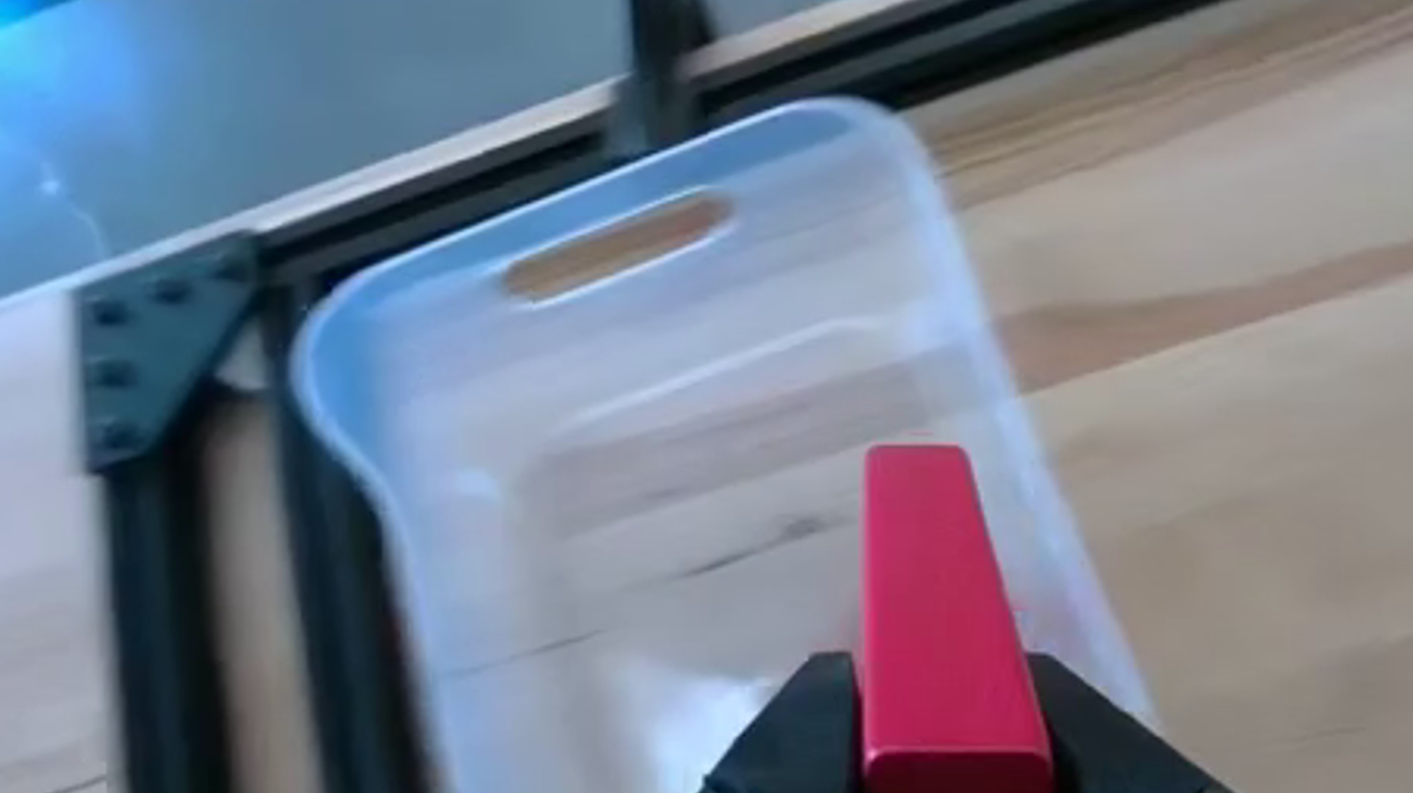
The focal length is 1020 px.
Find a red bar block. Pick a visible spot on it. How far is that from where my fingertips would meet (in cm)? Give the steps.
Where the fingertips would meet: pixel (934, 710), depth ≈ 11.0 cm
Red bar block: pixel (935, 600), depth ≈ 9.7 cm
Forward = object depth − fingertip depth = 9.7 − 11.0 = -1.3 cm
Right of the fingertips ≈ -0.1 cm
Down from the fingertips ≈ -1.3 cm
Distance = √(forward² + right² + down²) = √((-1.3)² + (-0.1)² + (-1.3)²) = 1.8 cm
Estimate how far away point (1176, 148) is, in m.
0.28
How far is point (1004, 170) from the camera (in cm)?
28.9
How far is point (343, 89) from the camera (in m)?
1.46
